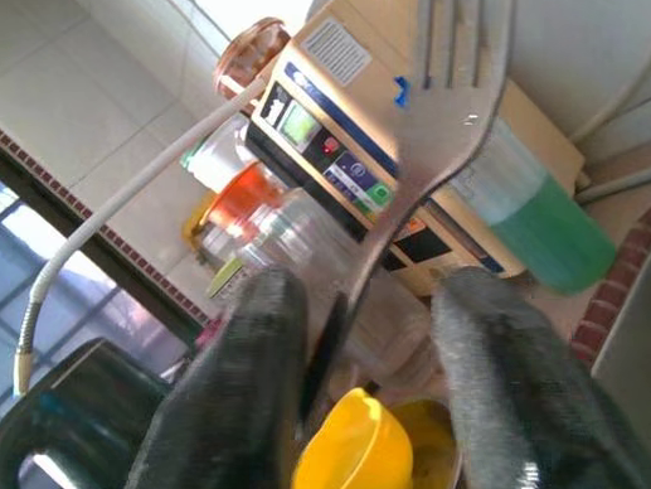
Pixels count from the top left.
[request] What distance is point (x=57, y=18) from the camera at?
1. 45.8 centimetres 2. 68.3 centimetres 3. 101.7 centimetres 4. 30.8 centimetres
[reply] 3
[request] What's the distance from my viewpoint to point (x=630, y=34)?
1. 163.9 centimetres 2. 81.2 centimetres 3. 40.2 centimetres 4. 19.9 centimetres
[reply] 3
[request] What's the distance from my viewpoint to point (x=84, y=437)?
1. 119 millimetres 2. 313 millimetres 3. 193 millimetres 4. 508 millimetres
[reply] 4
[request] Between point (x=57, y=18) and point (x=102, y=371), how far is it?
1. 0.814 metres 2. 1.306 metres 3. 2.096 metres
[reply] 1
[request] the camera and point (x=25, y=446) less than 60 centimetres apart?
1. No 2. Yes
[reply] 2
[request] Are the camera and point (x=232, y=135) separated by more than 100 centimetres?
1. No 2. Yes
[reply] 1
